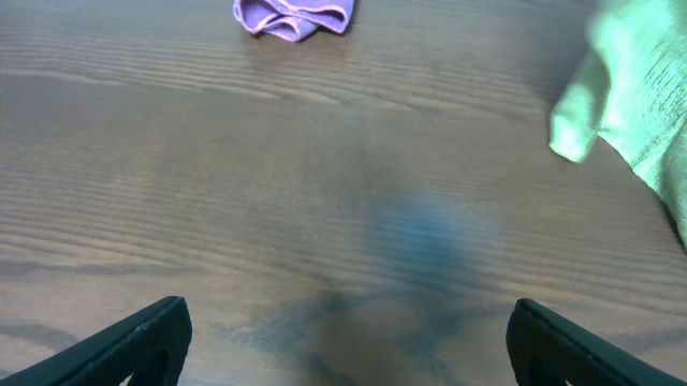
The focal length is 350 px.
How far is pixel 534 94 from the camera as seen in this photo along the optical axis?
13.99 inches

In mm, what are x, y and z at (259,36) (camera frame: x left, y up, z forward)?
(101, 181, 402)

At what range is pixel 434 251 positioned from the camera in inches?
10.21

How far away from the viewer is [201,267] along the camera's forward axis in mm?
250

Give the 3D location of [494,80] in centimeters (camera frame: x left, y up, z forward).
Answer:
(-15.6, 11.9, 36.6)

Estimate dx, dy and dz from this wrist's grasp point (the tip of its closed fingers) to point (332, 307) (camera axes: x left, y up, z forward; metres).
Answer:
(0.009, -0.043, 0.141)

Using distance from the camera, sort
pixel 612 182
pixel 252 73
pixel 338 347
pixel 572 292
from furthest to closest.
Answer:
pixel 252 73 → pixel 612 182 → pixel 572 292 → pixel 338 347

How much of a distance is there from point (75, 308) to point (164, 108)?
0.191 m

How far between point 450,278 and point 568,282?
0.279 ft

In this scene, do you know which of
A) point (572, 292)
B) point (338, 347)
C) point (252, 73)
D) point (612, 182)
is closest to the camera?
point (338, 347)

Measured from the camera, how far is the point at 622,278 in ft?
0.820

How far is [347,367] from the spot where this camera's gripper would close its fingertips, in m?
0.142

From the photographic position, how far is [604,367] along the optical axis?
0.198ft

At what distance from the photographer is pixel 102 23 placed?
16.29 inches

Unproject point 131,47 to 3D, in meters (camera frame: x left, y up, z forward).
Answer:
(0.242, 0.164, 0.388)

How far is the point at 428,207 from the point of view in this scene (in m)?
0.280

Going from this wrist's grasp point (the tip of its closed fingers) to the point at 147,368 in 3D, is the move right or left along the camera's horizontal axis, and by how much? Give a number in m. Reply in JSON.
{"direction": "left", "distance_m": 0.045}

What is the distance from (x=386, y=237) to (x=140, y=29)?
1.261 ft

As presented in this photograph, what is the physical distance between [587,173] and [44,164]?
471 millimetres

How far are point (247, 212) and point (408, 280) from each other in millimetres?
133

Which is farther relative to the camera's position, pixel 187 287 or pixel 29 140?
pixel 29 140

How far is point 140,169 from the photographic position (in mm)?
296

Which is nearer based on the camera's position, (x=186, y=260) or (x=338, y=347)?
(x=338, y=347)

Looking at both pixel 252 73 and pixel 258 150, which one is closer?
pixel 258 150

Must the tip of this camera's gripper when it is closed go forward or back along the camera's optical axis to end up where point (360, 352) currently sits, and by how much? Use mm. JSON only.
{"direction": "forward", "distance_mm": 126}

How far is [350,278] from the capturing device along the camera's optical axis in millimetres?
247

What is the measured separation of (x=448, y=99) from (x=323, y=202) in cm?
17.2
